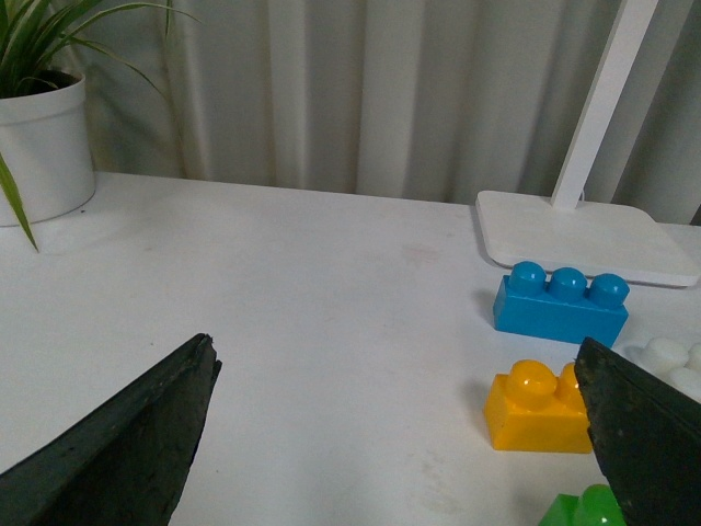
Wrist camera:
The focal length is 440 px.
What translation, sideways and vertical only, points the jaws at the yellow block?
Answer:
Right: 10.1 centimeters, down: 13.9 centimeters
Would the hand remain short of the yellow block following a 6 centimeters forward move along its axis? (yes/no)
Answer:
Yes
